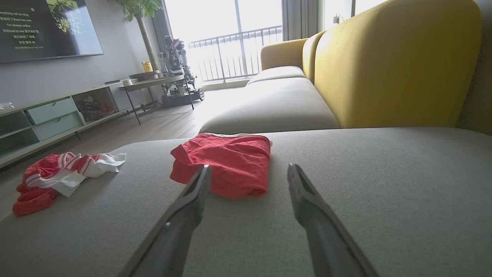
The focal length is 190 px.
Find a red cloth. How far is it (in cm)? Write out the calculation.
Position in the image: (236, 155)
Edge pixels: (173, 164), (268, 168)
Span in pixels = √((268 - 173)² + (168 - 164)²) = 95 px
Real span ≈ 14.8 cm
Depth = focal length × real span / span in pixels = 190 × 14.8 / 95 = 29.6 cm
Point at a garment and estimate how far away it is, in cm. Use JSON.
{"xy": [54, 177], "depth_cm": 40.6}
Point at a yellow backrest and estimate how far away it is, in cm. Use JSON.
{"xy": [395, 60], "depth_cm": 48.5}
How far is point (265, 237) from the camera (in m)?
0.230
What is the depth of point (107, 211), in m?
0.315
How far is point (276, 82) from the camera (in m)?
1.296
